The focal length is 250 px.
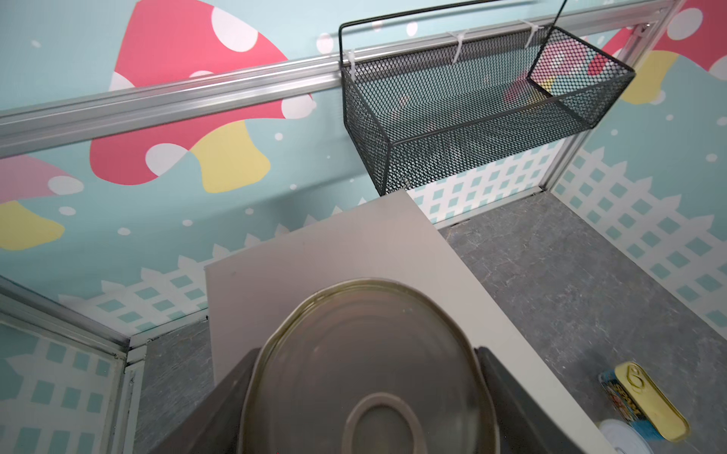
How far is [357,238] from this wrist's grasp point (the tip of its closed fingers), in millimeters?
155

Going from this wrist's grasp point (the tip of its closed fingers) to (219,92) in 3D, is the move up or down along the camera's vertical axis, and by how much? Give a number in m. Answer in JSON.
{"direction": "up", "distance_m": 0.191}

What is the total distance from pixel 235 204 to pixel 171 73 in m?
0.199

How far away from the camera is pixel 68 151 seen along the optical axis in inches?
12.01

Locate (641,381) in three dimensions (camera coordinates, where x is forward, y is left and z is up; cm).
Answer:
(43.2, -46.5, -26.1)

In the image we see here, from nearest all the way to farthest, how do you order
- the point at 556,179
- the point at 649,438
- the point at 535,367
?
the point at 535,367 < the point at 649,438 < the point at 556,179

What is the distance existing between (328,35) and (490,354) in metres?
0.379

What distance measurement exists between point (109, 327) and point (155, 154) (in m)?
0.401

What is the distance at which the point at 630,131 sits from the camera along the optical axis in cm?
60.8

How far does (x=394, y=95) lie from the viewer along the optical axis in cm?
41.5

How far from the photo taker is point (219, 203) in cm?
42.9

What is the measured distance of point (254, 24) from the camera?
0.297 meters

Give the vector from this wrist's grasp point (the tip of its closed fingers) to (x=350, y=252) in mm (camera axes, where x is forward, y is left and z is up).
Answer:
(142, 16, 22)

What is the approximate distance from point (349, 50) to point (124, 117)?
27.5cm

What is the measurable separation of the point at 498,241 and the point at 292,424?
706 mm

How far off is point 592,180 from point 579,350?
456 mm

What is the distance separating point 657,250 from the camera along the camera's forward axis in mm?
623

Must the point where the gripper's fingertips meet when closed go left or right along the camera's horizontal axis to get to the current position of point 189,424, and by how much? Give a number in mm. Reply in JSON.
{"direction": "left", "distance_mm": 42}

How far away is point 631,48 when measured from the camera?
0.550 m

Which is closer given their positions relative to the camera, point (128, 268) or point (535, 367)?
point (535, 367)

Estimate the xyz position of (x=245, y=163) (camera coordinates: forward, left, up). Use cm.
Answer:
(40.2, 19.5, 8.2)

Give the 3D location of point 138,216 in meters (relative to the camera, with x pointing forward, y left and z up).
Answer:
(0.389, 0.353, 0.003)

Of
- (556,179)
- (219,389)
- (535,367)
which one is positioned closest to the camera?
(219,389)

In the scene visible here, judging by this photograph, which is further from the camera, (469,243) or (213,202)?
(469,243)

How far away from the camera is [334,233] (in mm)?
249

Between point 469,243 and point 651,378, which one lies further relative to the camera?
point 469,243

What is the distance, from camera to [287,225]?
52.2cm
